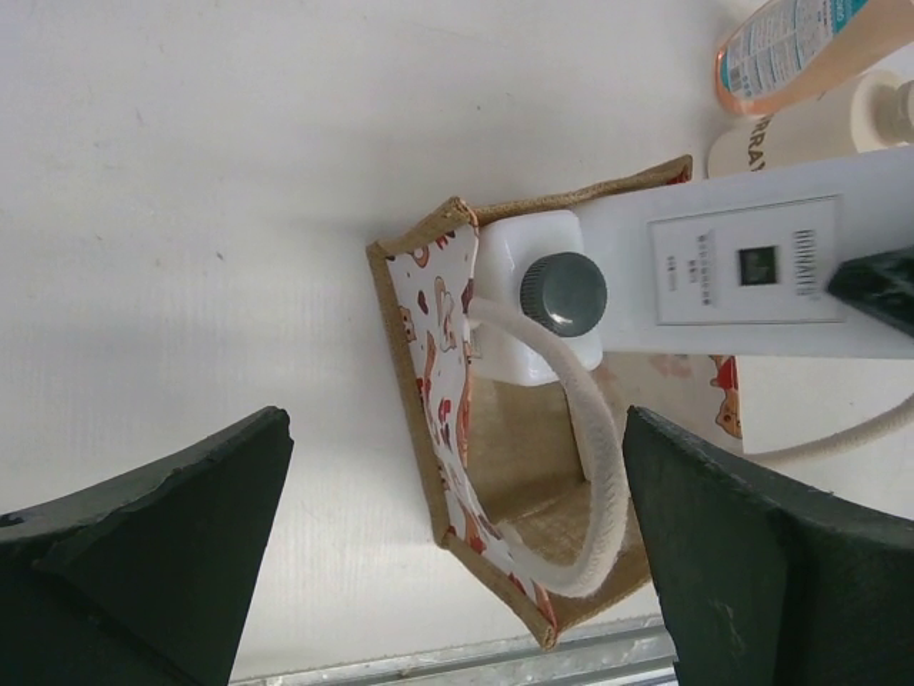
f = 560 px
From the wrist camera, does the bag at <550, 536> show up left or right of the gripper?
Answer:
right
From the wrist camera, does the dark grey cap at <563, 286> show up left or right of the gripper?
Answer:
right
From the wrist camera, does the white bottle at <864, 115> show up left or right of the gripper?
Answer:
right
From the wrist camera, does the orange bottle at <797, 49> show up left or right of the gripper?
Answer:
right
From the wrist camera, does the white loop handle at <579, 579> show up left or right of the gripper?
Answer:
right
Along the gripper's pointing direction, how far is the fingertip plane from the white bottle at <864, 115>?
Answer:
27.0 cm
